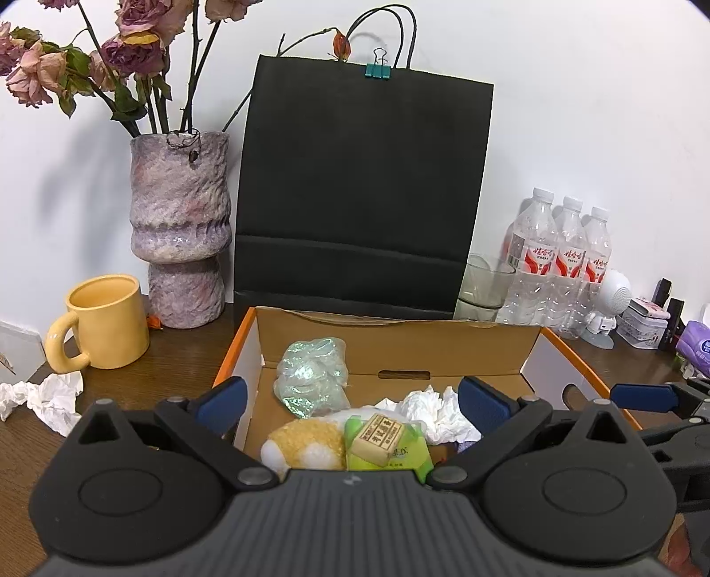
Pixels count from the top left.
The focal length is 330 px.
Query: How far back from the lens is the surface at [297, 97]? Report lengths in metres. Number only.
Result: 0.292
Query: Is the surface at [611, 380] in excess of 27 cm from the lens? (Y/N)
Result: Y
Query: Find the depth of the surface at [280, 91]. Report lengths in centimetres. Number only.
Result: 28.7
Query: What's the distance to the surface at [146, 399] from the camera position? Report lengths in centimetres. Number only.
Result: 26.7
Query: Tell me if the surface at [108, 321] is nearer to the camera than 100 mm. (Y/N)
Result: N
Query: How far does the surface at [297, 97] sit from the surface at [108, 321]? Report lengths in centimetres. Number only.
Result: 30.1
